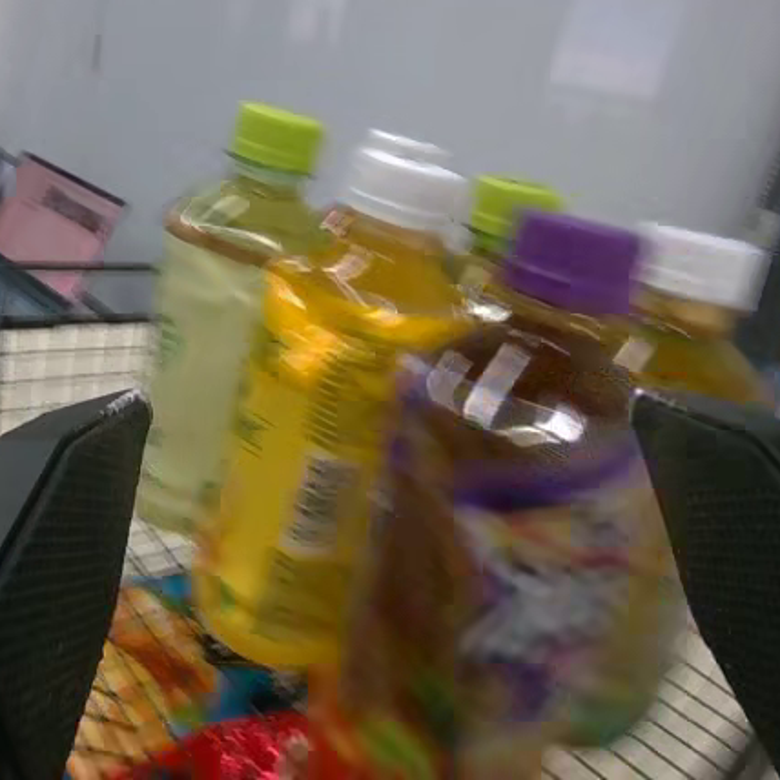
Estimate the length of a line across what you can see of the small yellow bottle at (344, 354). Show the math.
Physical span ≈ 15.6 cm
Opposite edges: (225, 643), (424, 163)
Apparent span = √((424 − 225)² + (643 − 163)²) = 520 px
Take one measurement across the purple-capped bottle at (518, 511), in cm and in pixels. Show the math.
Physical span ≈ 5.5 cm
Opposite edges: (388, 474), (639, 546)
Apparent span = √((639 − 388)² + (546 − 474)²) = 261 px
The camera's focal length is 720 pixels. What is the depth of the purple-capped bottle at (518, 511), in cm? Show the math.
Distance from the camera = focal length × physical span ÷ apparent span = 720 × 5.5 ÷ 261 = 15.2 cm
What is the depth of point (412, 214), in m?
0.196
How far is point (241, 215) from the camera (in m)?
0.245
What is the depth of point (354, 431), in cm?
18.8
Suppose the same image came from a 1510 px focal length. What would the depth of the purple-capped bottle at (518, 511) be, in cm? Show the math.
Distance from the camera = focal length × physical span ÷ apparent span = 1510 × 5.5 ÷ 261 = 31.8 cm
